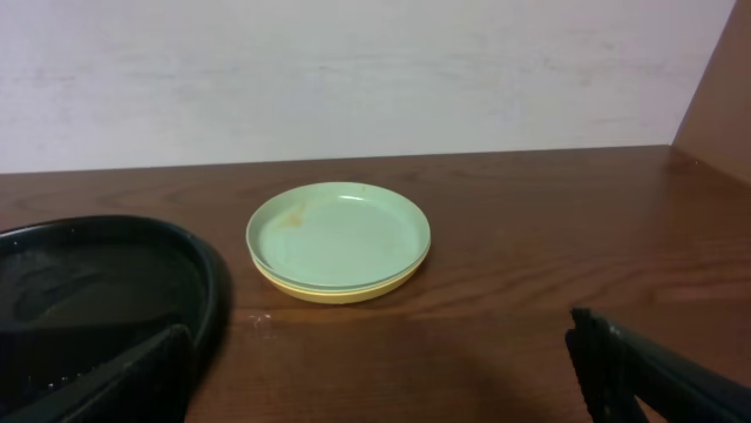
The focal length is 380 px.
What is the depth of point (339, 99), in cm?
57.1
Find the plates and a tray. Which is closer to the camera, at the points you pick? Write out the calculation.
Plates: at (338, 240), depth: about 40.6 cm
Tray: at (106, 282), depth: about 35.9 cm
Comparison: 35.9 < 40.6
Answer: tray
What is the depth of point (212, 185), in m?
0.544
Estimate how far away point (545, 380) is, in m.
0.267
